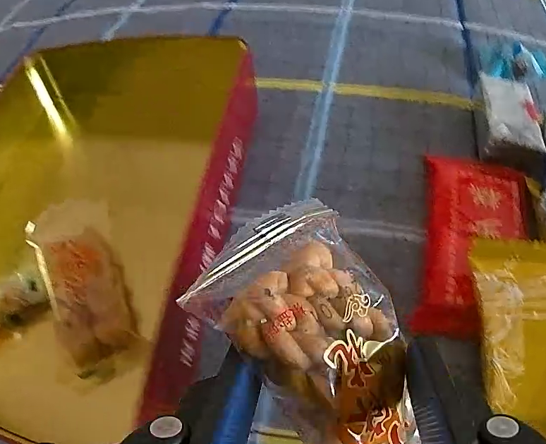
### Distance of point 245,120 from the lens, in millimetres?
Point 245,120 appears at a camera distance of 246 millimetres.

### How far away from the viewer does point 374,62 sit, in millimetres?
From the viewpoint of this photo, point 374,62 is 296 millimetres away.

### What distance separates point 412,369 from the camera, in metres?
Point 412,369 has a depth from the camera of 0.100 metres.

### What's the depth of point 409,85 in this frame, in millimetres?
Point 409,85 has a depth from the camera of 281 millimetres.

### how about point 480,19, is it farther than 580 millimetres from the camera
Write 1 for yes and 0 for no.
0

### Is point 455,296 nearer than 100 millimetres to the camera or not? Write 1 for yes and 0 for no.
0

